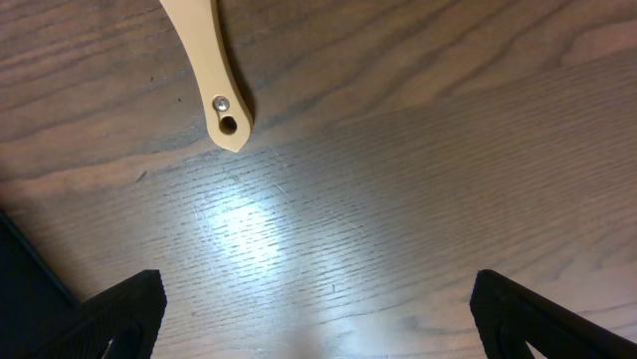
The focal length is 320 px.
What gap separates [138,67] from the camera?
18.5cm

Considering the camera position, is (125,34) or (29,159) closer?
(125,34)

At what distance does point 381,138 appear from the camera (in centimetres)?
21.1

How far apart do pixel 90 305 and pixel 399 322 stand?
0.863 feet

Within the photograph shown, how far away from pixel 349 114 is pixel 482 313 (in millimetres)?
140

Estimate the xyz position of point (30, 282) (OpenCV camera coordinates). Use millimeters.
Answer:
(-200, 73, 224)

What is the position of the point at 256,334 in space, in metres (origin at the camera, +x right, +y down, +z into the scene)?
(-0.051, 0.134, 0.275)

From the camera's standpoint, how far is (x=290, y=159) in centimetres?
21.3

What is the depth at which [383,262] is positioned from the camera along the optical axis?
25.3 cm

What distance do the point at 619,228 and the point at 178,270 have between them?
0.346 metres

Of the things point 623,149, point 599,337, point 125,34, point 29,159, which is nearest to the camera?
point 599,337

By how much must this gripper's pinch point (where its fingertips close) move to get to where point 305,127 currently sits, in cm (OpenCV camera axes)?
(-0.6, -6.7, 11.1)

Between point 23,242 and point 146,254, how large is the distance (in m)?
0.082

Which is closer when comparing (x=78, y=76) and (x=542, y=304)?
(x=542, y=304)

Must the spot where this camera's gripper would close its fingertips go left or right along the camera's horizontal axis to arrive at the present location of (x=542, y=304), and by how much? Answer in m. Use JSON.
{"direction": "right", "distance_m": 0.050}

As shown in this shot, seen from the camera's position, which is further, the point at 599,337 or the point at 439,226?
the point at 439,226

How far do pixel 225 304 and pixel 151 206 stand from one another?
0.325ft

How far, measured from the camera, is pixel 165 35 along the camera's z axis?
0.587 ft

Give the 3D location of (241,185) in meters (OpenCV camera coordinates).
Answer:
(-0.050, 0.005, 0.219)

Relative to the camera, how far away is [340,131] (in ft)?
0.682

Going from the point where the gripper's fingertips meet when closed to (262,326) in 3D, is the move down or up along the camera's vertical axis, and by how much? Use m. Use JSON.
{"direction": "down", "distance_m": 0.090}

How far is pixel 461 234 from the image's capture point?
0.247 metres

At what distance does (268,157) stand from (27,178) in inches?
6.15

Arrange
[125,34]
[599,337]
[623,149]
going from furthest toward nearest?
[623,149] > [125,34] > [599,337]

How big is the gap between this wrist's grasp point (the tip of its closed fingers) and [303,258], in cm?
15.4

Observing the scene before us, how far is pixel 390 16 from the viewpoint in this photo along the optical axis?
0.598ft

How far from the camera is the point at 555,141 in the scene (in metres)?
0.220
